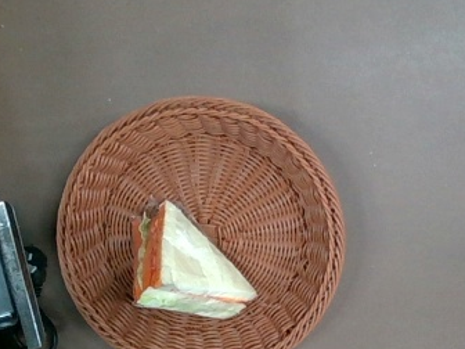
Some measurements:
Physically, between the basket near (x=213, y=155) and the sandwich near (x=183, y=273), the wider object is the basket.
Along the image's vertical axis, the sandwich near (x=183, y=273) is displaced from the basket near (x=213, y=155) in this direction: down.
